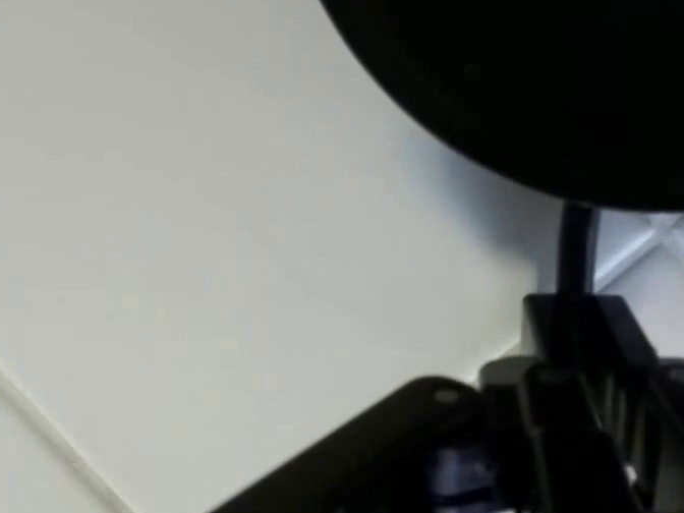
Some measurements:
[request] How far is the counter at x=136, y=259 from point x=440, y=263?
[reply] approximately 77 mm
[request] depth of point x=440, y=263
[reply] approximately 184 mm
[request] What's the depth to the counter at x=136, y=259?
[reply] approximately 198 mm
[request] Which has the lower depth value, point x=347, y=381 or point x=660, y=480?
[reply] point x=660, y=480
